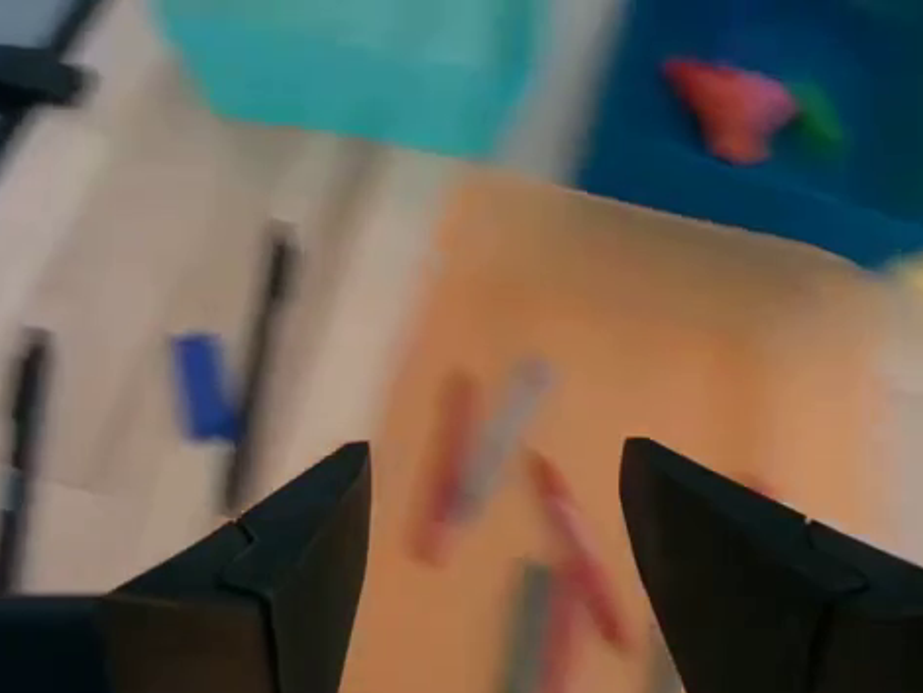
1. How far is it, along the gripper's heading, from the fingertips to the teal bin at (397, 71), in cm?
23.4 centimeters
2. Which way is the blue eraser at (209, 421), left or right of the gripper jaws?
left
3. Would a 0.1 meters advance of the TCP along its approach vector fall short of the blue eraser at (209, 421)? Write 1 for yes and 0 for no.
1
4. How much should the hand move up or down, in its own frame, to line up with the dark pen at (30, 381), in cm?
5.4 centimeters down
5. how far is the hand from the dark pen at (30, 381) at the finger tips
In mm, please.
260 millimeters
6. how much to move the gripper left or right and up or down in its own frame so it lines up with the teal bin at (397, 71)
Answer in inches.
1.1 inches to the left / 3.0 inches up
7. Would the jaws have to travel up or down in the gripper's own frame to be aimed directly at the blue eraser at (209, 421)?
down
